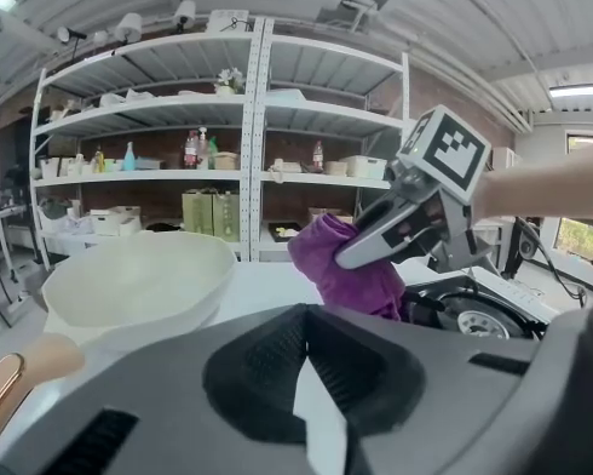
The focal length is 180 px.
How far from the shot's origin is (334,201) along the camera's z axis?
5.775 feet

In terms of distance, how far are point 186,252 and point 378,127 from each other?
4.573 ft

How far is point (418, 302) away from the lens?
0.194 m

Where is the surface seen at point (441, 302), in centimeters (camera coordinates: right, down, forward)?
(16.4, 7.8, 17.3)

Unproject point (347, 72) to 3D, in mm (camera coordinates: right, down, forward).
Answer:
(390, -1252, 1043)

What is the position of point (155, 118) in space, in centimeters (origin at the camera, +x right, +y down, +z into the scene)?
(-104.7, -84.4, 98.5)

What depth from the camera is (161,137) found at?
1.292m

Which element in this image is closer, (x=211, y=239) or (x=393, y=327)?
(x=393, y=327)

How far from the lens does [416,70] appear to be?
4.727 ft

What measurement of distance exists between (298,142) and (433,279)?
1.518 metres

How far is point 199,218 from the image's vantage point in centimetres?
101.3

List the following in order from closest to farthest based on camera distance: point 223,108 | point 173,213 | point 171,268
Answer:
1. point 171,268
2. point 223,108
3. point 173,213

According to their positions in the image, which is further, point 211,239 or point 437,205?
point 211,239

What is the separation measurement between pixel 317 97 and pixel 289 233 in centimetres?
131.2

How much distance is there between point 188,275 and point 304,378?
0.992ft

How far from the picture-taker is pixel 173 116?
3.358ft

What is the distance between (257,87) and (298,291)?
41.47 inches

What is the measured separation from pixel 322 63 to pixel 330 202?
47.49 inches

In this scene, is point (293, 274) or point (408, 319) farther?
point (293, 274)

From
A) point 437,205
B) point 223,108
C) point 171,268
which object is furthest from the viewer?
point 223,108

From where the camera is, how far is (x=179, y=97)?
0.750 m

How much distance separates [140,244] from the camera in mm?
326

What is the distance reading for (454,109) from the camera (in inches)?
65.48
